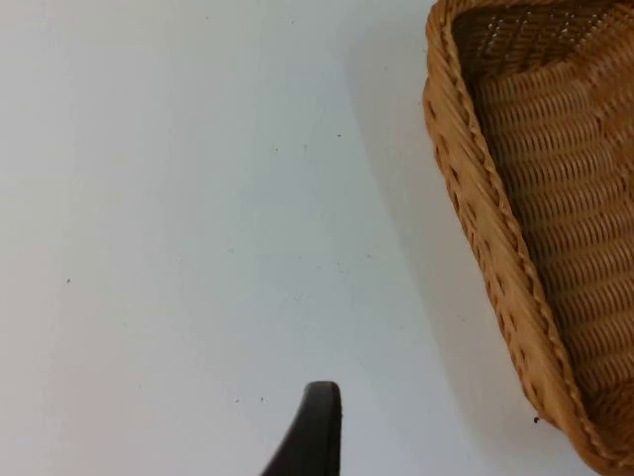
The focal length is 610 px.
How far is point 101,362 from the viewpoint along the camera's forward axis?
1.030 ft

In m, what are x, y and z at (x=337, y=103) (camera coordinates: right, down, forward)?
(0.011, -0.097, 0.405)

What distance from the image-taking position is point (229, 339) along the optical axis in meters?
0.337

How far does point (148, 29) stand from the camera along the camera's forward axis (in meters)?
0.380

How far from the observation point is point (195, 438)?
0.316 metres

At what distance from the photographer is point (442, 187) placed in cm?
40.8

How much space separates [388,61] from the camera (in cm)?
42.7

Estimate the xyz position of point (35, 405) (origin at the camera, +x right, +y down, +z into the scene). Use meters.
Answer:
(-0.139, 0.076, 0.299)

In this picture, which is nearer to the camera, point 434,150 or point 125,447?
point 125,447

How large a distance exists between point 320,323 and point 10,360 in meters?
0.162

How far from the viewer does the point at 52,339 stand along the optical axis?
0.310 meters

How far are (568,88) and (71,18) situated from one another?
0.323 m

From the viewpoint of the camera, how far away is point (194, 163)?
1.188 feet

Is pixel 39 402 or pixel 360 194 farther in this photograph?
pixel 360 194

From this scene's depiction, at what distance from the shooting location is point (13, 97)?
0.342 meters

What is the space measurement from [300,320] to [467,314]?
10.9cm

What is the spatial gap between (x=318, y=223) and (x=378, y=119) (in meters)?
0.090

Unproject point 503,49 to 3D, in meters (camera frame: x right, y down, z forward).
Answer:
(0.118, -0.129, 0.395)

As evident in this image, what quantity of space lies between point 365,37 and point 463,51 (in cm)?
7.8

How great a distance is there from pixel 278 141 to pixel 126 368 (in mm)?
164

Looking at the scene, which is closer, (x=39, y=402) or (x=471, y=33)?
(x=39, y=402)
